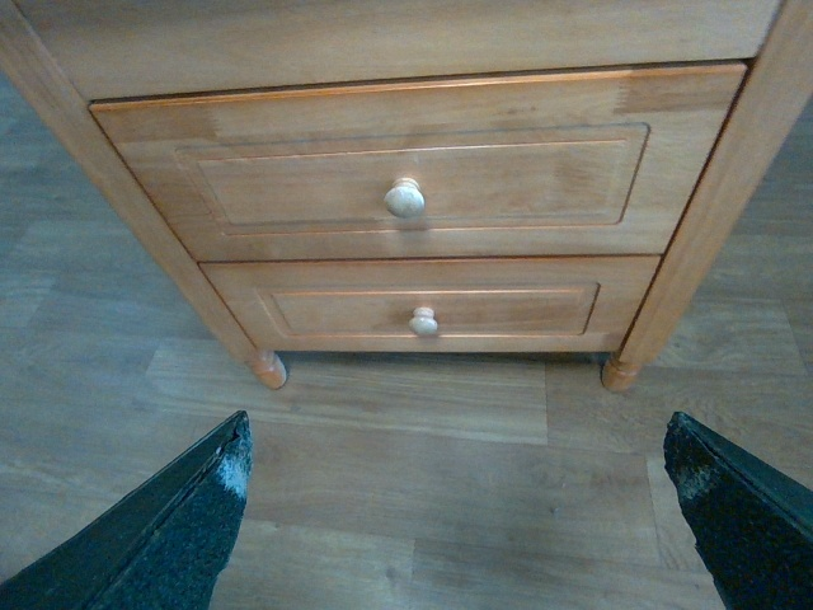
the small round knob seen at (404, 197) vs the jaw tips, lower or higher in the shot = higher
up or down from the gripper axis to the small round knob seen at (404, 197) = down
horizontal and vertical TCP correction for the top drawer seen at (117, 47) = left 167 mm and up 57 mm
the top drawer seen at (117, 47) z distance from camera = 272 mm
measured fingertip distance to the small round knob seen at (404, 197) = 238 mm
